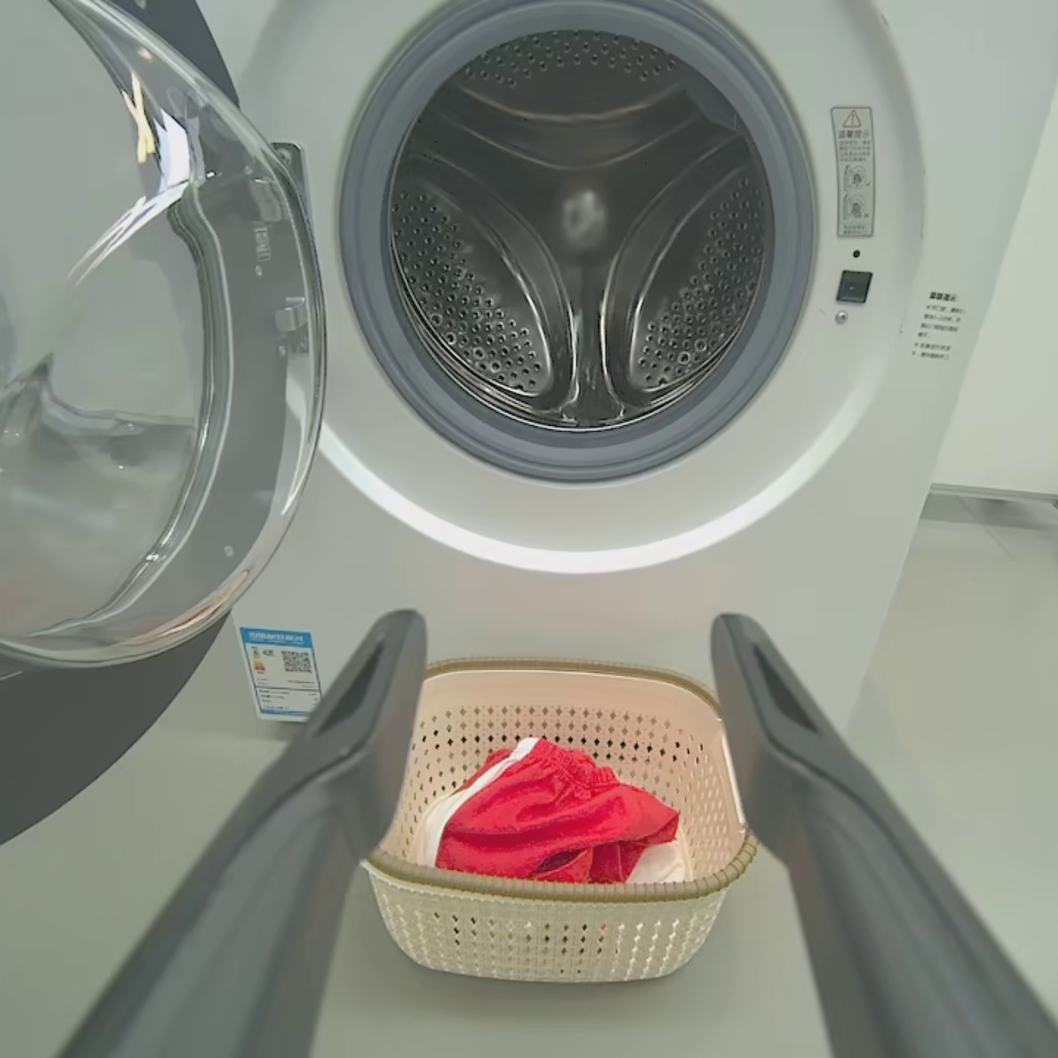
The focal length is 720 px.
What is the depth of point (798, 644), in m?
0.629
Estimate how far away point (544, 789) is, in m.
0.510
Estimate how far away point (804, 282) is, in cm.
48.5
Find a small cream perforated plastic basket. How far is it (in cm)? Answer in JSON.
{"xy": [485, 927], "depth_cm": 46.0}
